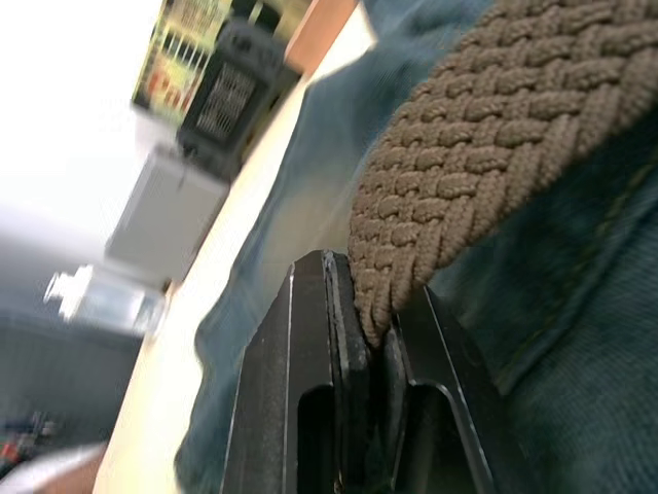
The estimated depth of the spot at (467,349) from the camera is 62mm.
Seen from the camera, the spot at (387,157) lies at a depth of 72mm.
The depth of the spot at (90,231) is 798mm.
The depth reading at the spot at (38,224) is 790mm.
